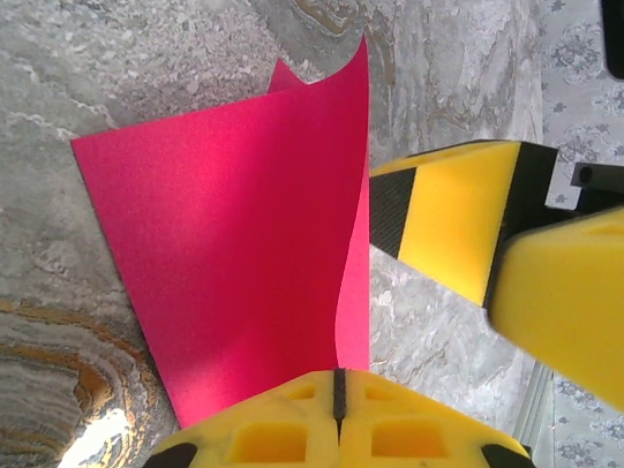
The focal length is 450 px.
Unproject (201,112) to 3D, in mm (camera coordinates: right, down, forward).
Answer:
(-26, -28, 106)

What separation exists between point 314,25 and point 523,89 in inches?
13.50

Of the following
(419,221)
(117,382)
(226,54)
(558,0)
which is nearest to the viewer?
(117,382)

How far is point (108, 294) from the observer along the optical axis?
9.3cm

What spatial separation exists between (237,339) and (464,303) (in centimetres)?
20.6

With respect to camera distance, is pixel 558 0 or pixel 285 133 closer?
pixel 285 133

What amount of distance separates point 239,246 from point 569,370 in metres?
0.077

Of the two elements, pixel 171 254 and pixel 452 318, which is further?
pixel 452 318

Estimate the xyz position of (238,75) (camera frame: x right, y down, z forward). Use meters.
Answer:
(-0.019, -0.042, 0.119)

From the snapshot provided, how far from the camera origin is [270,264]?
0.121 meters

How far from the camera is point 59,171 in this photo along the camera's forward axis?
84 millimetres

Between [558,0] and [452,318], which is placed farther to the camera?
[558,0]

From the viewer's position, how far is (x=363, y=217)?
130mm

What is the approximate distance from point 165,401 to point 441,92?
204mm

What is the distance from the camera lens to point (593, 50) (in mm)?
497

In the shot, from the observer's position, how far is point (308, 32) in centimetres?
14.2

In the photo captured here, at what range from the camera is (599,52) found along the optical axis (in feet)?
1.623

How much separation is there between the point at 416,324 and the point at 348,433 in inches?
6.51

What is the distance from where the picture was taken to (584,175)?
0.158m

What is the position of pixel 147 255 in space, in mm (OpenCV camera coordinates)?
(-35, 4, 97)

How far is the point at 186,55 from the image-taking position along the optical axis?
105 mm

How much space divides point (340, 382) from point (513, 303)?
3.5 cm

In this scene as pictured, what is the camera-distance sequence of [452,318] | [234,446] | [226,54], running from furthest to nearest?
[452,318], [226,54], [234,446]
